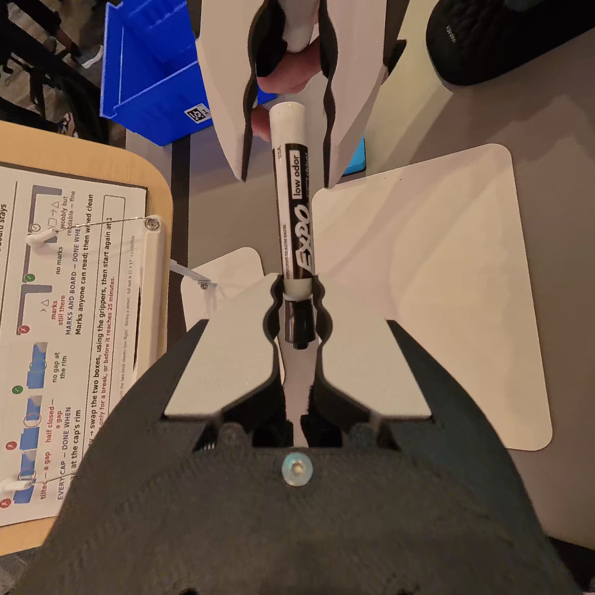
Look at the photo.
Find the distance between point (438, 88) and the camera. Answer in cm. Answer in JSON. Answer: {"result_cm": 30.3}
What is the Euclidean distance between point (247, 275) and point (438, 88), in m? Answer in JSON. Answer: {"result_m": 0.344}
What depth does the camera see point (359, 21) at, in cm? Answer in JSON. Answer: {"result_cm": 10.8}
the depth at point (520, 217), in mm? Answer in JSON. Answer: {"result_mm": 260}
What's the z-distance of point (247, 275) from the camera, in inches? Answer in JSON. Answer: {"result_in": 15.4}
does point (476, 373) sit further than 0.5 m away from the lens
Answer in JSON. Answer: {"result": false}
